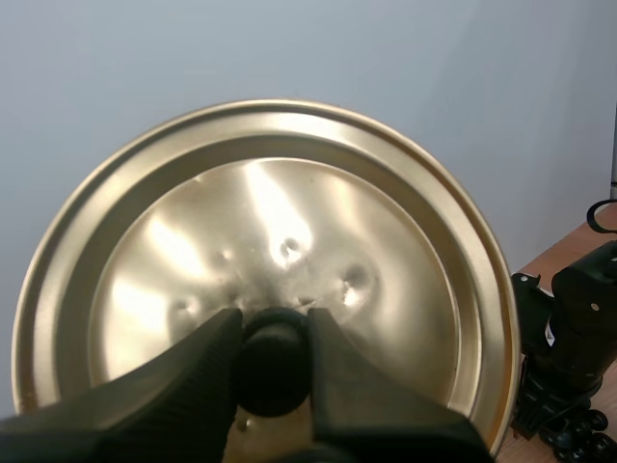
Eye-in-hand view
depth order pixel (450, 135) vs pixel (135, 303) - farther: Pixel (450, 135).
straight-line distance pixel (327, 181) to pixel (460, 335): 8 cm.
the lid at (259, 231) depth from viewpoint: 14 cm.
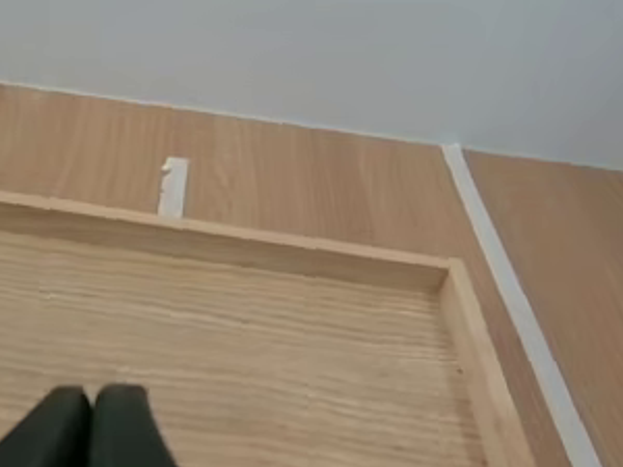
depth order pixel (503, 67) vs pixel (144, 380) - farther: Pixel (503, 67).
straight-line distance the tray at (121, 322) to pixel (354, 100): 23 cm.
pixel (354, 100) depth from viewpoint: 49 cm.
